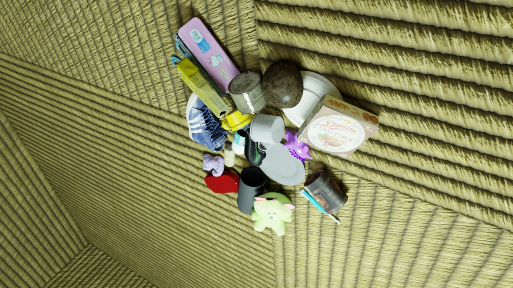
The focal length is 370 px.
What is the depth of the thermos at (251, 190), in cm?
128.1
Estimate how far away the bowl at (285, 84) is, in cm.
90.0
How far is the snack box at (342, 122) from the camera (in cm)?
88.9
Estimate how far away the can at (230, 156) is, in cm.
124.9
